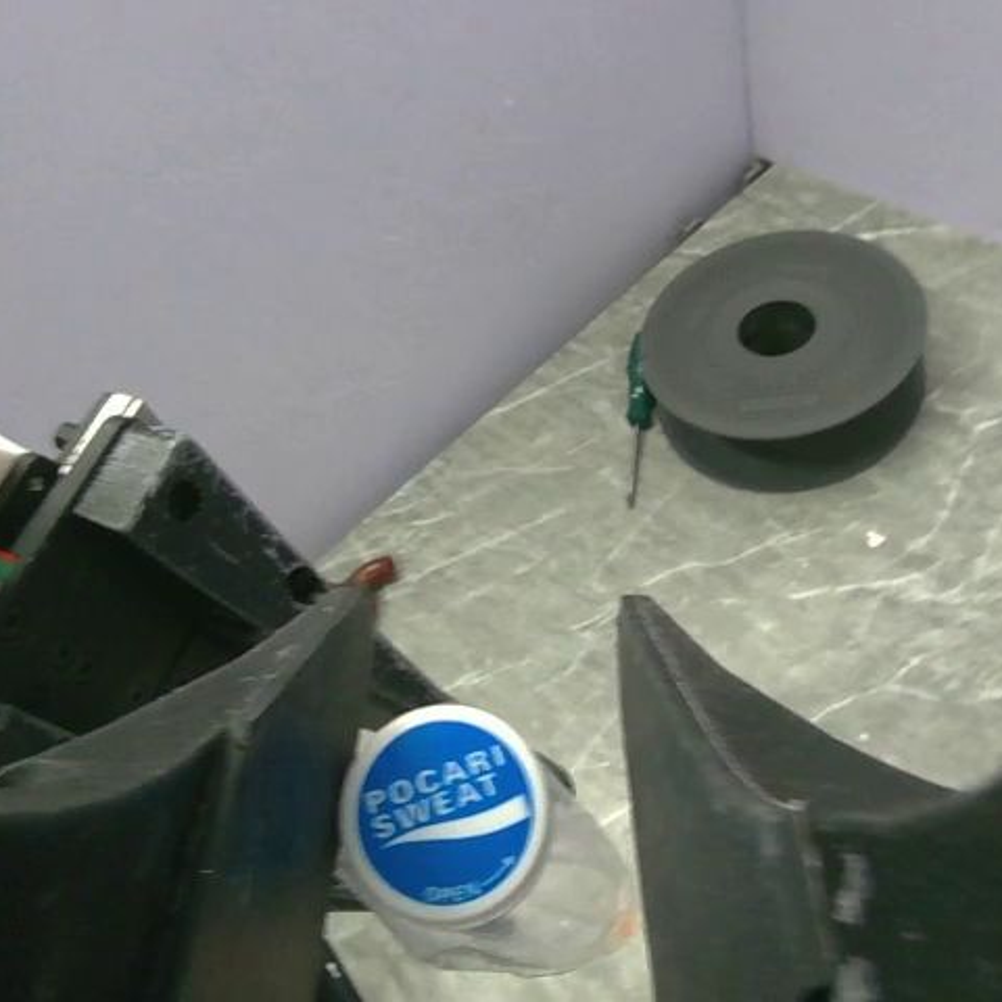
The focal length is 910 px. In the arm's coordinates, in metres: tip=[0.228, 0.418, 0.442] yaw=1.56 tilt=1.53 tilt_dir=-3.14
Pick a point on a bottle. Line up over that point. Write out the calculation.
Bottle: pixel (481, 865)
Going straight down, the gripper lands: below the image
Offset right in the image ≈ -0.001 m
Offset up in the image ≈ -0.040 m, ignoring height (the point only appears above the landing spot because of the viewpoint)
Image right, in the arm's axes = (cos(yaw), sin(yaw)) = (cos(1.56), sin(1.56)) = (0.011, 1.000)
Image up, in the arm's axes = (-sin(yaw), cos(yaw)) = (-1.000, 0.011)
Move = offset right · image right + offset up · image up = -0.001 · (0.011, 1.000) + (-0.040) · (-1.000, 0.011) = (0.040, -0.001) m
Goal = tip + move = (0.228, 0.418) + (0.040, -0.001) = (0.268, 0.417) m
Length of the move = √(0.040² + (-0.001)²) = 0.040 m
Lined up to begin with (within 0.02 m)? 0.040 ≥ 0.02, so no
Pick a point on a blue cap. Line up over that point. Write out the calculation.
Blue cap: pixel (445, 792)
Going straight down, the gripper lands: below the image
Offset right in the image ≈ -0.004 m
Offset up in the image ≈ -0.031 m, ignoring height (the point only appears above the landing spot because of the viewpoint)
Image right, in the arm's axes = (cos(yaw), sin(yaw)) = (cos(1.56), sin(1.56)) = (0.011, 1.000)
Image up, in the arm's axes = (-sin(yaw), cos(yaw)) = (-1.000, 0.011)
Move = offset right · image right + offset up · image up = -0.004 · (0.011, 1.000) + (-0.031) · (-1.000, 0.011) = (0.031, -0.004) m
Goal = tip + move = (0.228, 0.418) + (0.031, -0.004) = (0.259, 0.414) m
Length of the move = √(0.031² + (-0.004)²) = 0.031 m
Lined up to begin with (within 0.02 m)? 0.031 ≥ 0.02, so no
